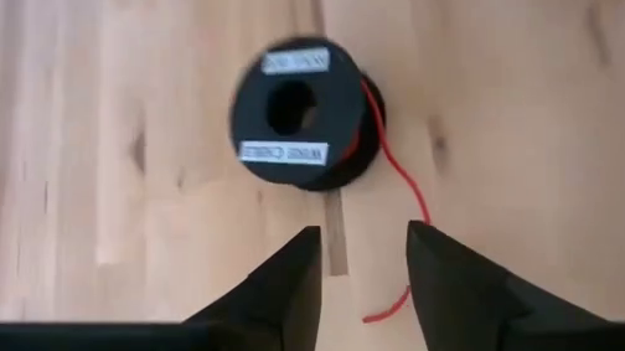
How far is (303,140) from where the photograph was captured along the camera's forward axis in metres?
0.166

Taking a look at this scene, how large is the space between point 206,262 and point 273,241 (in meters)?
0.046

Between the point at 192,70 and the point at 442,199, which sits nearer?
the point at 442,199

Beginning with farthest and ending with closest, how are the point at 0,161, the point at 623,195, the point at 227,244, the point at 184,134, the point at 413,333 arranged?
the point at 0,161, the point at 184,134, the point at 227,244, the point at 413,333, the point at 623,195

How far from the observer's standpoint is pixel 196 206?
238mm

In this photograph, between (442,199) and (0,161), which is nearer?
(442,199)

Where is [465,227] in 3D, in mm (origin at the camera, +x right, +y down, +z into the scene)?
(66, 22, 170)

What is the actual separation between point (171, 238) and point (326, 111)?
5.36 inches

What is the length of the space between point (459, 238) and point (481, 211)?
15mm

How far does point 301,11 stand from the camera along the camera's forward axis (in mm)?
224

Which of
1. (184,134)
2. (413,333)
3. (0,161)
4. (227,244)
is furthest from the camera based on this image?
(0,161)

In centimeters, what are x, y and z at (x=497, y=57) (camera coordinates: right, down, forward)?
(8.2, -5.2, 17.4)

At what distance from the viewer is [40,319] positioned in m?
0.287

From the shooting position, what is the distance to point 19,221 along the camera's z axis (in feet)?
1.031

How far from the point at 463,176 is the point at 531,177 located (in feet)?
0.089

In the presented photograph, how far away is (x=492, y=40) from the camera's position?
176 mm

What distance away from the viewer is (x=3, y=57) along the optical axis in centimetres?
35.7

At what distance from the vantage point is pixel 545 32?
0.166 metres

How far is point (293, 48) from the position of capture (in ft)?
0.572

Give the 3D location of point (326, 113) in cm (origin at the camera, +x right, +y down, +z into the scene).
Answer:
(0.6, -2.5, 16.3)

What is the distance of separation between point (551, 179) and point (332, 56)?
10.2 cm

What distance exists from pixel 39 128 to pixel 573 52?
358 mm

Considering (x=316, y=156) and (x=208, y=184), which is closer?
(x=316, y=156)
